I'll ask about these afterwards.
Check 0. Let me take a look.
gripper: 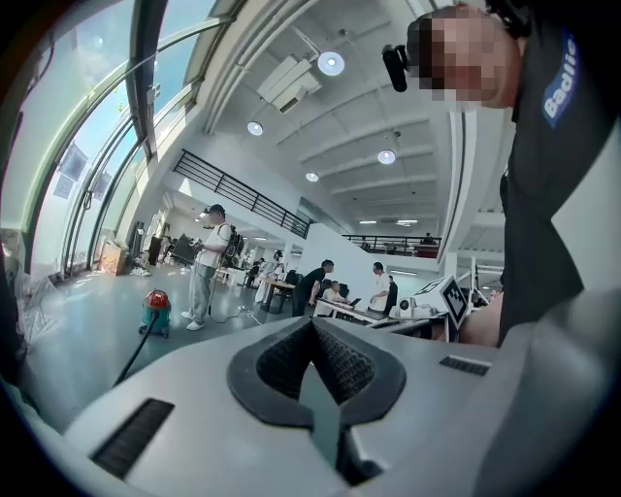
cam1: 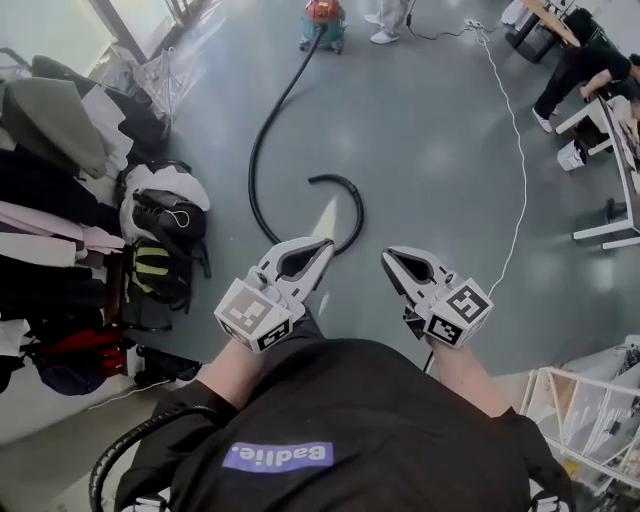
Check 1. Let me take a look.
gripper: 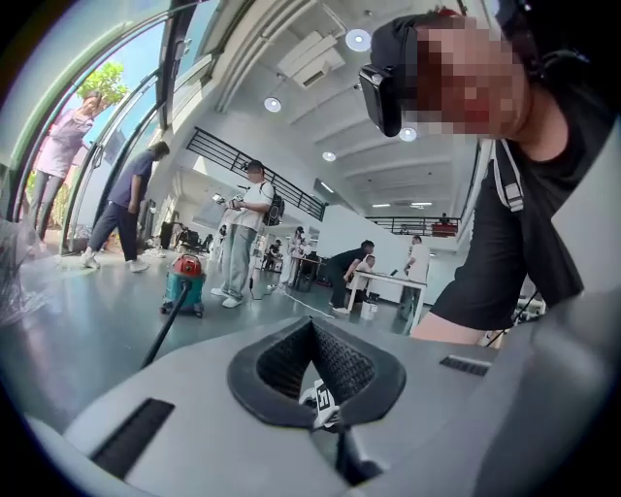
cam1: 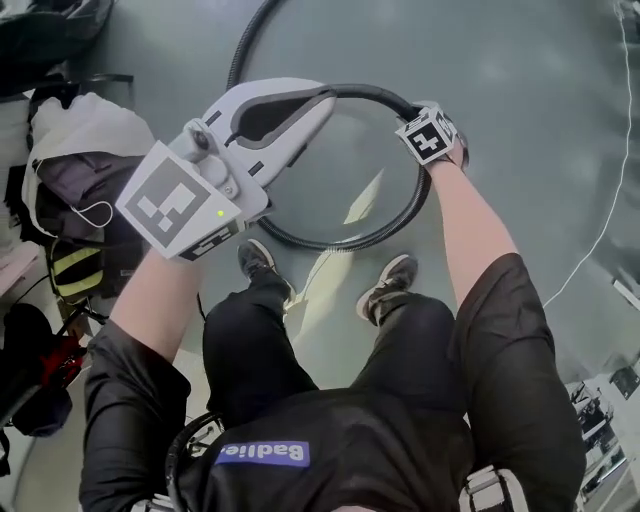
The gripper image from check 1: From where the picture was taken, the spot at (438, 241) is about 4.65 m away.
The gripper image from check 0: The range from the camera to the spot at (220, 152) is 4.18 m.
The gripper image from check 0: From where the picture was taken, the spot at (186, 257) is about 1.48 m away.
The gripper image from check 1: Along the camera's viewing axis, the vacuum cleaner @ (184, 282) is 0.88 m out.
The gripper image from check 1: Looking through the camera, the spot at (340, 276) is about 2.47 m away.
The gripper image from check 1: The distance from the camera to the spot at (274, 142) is 4.92 m.
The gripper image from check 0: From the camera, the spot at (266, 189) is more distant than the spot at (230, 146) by 1.33 m.
